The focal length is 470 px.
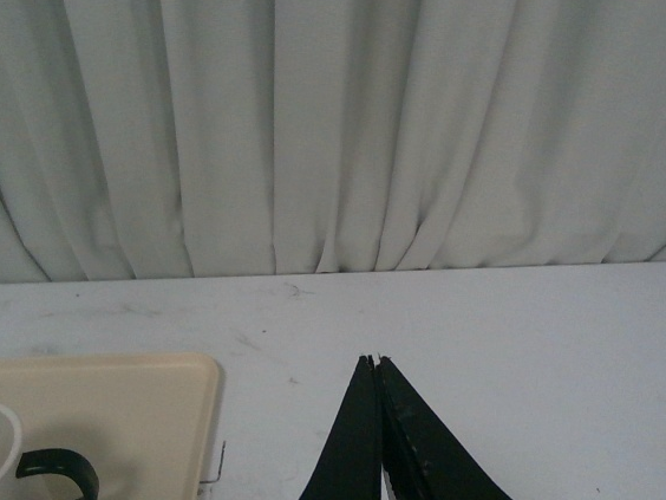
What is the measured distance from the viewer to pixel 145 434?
377 millimetres

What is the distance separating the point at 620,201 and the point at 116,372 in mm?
573

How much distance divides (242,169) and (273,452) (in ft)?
0.887

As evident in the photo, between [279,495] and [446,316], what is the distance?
270mm

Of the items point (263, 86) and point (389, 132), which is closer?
point (263, 86)

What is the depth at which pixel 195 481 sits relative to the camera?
12.92 inches

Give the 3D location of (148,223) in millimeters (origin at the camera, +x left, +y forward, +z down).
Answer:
(202, 506, -28)

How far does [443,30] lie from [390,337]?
0.964ft

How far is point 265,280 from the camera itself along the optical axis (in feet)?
1.883

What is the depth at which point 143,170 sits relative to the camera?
46.3 cm

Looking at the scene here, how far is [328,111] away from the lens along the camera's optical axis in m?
0.436

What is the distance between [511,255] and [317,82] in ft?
1.096

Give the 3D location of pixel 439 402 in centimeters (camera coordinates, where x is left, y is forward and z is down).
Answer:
(-9.5, 41.9, 13.6)

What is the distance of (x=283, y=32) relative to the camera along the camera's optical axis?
15.71 inches

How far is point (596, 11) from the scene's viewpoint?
43.0cm

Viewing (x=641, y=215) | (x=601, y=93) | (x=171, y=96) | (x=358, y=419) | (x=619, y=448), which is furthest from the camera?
(x=641, y=215)

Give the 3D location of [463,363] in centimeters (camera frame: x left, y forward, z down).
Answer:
(-12.7, 46.1, 11.1)

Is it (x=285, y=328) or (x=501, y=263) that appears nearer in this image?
(x=285, y=328)

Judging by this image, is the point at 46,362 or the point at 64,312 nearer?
the point at 46,362

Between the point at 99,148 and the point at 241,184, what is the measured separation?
0.458 feet

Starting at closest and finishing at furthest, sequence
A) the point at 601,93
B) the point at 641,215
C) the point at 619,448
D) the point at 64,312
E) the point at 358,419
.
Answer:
the point at 358,419 → the point at 619,448 → the point at 601,93 → the point at 64,312 → the point at 641,215

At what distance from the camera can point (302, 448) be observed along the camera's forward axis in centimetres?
37.3

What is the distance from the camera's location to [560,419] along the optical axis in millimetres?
406
